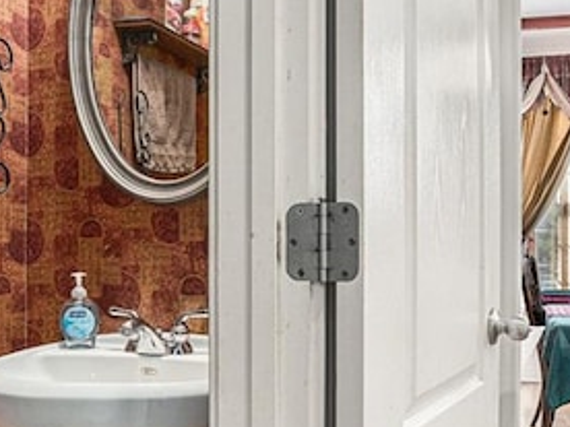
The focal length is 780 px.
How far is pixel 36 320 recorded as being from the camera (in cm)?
188

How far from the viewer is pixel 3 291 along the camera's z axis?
183cm

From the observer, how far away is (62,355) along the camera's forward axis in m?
1.64

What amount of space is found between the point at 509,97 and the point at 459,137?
0.37 m

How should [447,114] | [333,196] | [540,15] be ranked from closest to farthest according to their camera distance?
[333,196] < [447,114] < [540,15]

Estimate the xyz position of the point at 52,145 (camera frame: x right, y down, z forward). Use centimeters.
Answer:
(-54, -16, 188)

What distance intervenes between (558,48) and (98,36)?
4.66 m

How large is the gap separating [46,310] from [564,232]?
4.74 meters

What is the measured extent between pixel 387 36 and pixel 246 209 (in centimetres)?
26

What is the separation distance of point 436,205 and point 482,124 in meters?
0.32

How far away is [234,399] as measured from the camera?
0.88 metres

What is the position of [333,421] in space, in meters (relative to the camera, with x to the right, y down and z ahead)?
(0.05, 0.23, 0.85)

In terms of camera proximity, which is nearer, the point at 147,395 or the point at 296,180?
the point at 296,180

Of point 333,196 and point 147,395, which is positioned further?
point 147,395

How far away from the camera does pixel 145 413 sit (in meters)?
1.28

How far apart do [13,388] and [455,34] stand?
0.91 meters

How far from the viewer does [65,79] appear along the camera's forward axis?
1.88m

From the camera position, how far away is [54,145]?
1.88m

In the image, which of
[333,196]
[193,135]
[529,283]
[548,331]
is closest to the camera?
[333,196]

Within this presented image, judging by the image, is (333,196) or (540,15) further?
(540,15)

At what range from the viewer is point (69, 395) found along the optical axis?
1.28 m

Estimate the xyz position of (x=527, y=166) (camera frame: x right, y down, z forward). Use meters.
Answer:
(1.85, -0.36, 5.79)

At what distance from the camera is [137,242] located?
5.77 ft
